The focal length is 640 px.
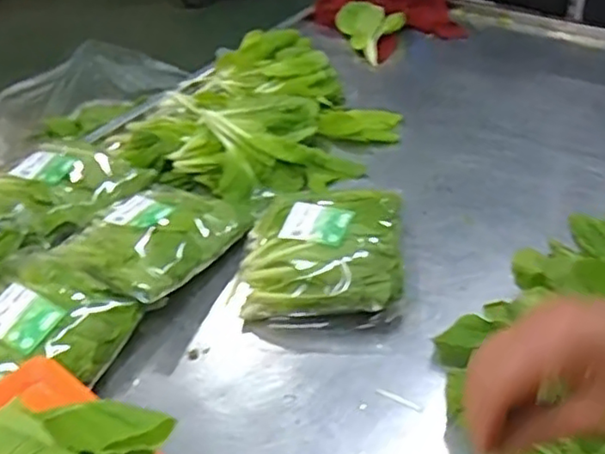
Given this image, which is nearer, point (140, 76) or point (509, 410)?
point (509, 410)

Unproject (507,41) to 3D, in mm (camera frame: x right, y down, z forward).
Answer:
(418, -378, 1287)

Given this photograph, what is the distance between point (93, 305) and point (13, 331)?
84 millimetres

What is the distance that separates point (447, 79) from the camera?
119.2cm

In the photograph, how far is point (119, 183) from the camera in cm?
96.0

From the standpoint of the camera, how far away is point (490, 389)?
0.307m

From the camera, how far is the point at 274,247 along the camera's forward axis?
0.785 m

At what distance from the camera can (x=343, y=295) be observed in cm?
72.0

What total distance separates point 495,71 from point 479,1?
31.2 cm

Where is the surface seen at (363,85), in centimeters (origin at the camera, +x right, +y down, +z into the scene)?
(11.6, -26.7, 120.6)

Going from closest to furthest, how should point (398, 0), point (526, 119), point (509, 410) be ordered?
point (509, 410) < point (526, 119) < point (398, 0)

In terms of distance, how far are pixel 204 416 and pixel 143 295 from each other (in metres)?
0.162

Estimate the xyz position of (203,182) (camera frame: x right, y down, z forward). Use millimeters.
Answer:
(-151, -68, 984)

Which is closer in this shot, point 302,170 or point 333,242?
point 333,242

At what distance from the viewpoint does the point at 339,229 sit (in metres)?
0.773

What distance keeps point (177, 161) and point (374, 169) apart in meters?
0.301

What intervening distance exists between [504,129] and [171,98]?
1.777ft

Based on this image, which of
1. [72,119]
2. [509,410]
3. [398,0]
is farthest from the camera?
[72,119]

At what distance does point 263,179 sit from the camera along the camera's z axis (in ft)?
3.076

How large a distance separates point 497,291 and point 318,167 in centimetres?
35.3

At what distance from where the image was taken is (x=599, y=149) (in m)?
0.932

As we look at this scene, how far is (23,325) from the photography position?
70.3cm
